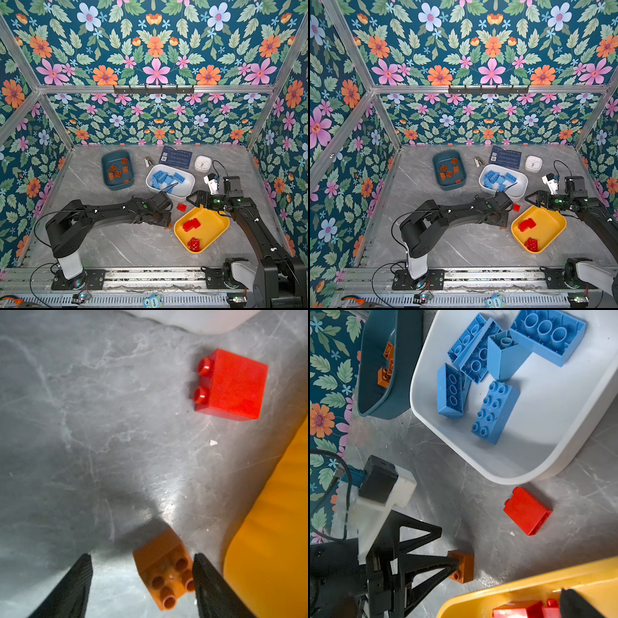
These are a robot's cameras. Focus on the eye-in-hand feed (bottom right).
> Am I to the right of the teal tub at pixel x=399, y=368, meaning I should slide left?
yes
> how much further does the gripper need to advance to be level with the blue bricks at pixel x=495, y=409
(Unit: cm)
Looks like 19.1 cm.
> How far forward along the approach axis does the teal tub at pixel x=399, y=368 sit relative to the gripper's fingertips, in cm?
Approx. 34.3 cm.
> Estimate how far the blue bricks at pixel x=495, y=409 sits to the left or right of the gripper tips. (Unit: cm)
Estimate: 4.9 cm right.
